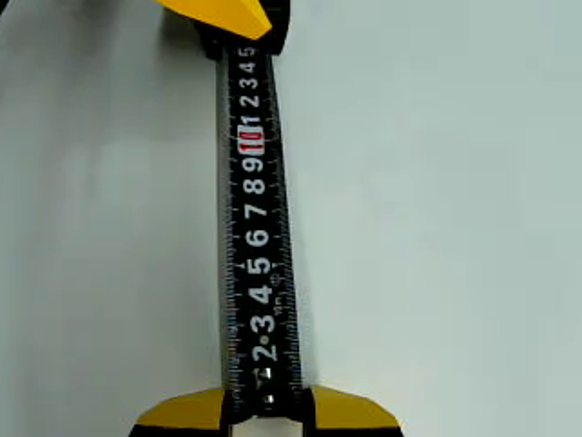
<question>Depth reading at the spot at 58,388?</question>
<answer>Around 12.5 cm.</answer>
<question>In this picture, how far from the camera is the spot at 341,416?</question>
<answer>I'd say 8.7 cm.</answer>
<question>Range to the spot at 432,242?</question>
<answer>The depth is 14.4 cm.</answer>
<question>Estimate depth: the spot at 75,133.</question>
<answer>About 15.9 cm from the camera.</answer>
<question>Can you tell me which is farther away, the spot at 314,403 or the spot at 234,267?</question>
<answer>It would be the spot at 234,267.</answer>
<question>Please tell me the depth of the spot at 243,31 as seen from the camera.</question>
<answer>Roughly 13.9 cm from the viewpoint.</answer>
